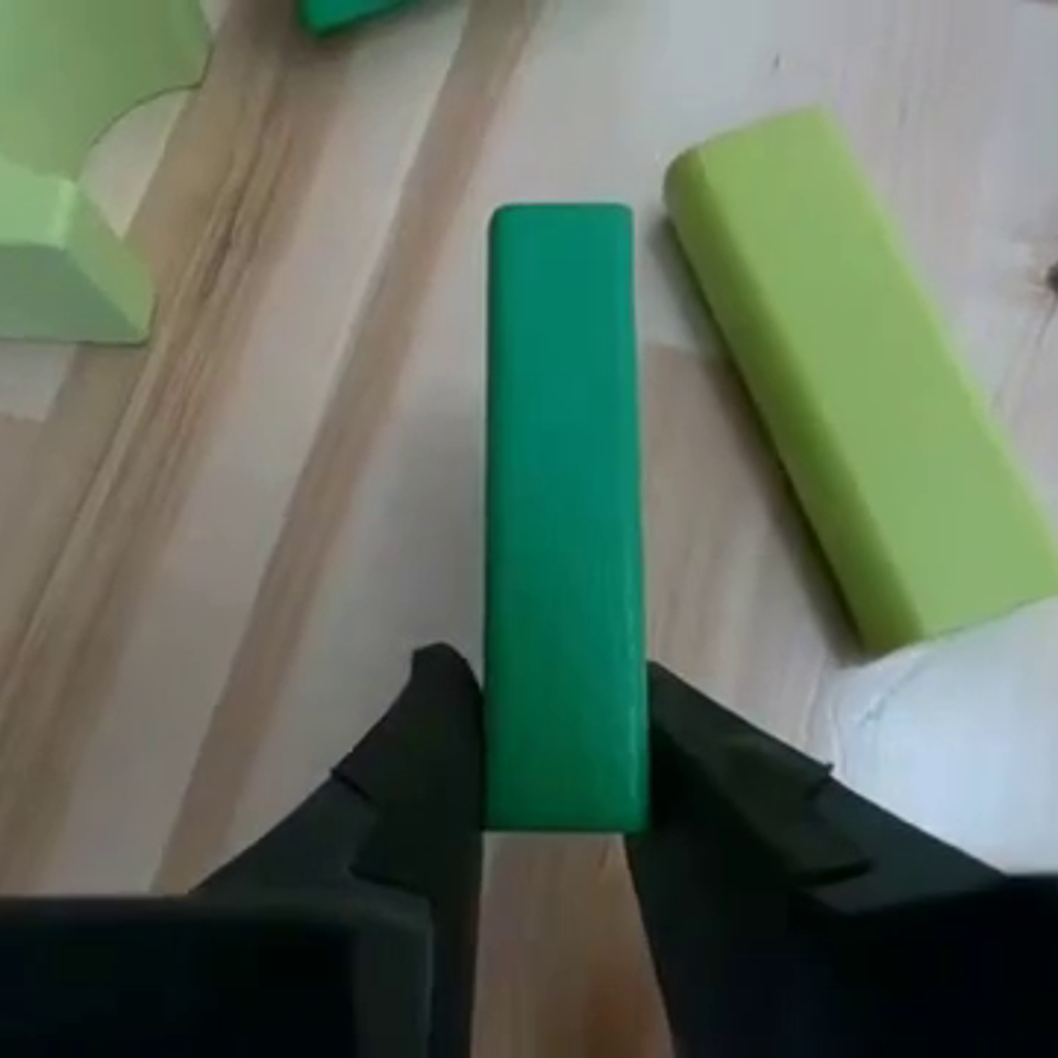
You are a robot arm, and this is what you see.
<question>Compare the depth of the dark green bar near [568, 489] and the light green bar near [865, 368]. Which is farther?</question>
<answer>light green bar</answer>
